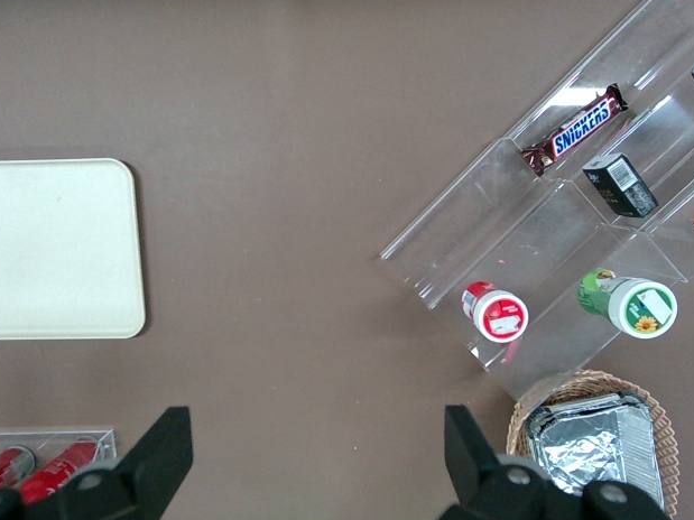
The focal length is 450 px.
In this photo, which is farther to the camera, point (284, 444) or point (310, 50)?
point (284, 444)

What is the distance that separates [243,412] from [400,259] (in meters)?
0.326

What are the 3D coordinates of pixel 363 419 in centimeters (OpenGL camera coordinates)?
(2.5, -23.6, -65.9)

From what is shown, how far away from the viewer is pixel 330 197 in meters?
0.611

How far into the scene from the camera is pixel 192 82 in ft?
1.945

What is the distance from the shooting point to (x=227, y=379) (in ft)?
2.160

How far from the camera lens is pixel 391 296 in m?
0.629

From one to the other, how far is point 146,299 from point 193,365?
0.117 metres

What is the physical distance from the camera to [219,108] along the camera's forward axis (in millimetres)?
596

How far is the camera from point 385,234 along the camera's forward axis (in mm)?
615

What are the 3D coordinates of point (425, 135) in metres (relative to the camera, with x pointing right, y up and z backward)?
(0.105, 0.167, -0.593)

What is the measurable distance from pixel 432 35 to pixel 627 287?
38.6cm

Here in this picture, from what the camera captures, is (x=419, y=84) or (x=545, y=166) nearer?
(x=545, y=166)

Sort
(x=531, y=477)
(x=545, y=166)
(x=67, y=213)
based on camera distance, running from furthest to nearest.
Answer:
(x=67, y=213), (x=545, y=166), (x=531, y=477)

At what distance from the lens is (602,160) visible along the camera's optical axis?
48.5cm

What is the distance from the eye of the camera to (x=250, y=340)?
646 mm

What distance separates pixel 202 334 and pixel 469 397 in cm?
39.9

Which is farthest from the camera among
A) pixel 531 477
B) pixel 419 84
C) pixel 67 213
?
pixel 67 213

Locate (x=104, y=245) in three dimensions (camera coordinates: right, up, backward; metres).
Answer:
(-0.341, 0.020, -0.631)

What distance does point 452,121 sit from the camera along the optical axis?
0.589 meters

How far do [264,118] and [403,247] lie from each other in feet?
0.840

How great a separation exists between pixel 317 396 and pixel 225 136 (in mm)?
391
